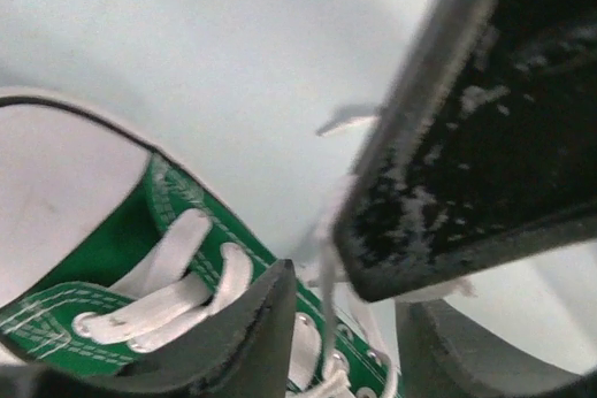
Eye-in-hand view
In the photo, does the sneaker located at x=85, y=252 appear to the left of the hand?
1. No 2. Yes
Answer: 2. Yes
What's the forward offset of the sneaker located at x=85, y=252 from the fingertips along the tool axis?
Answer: 1.0 centimeters
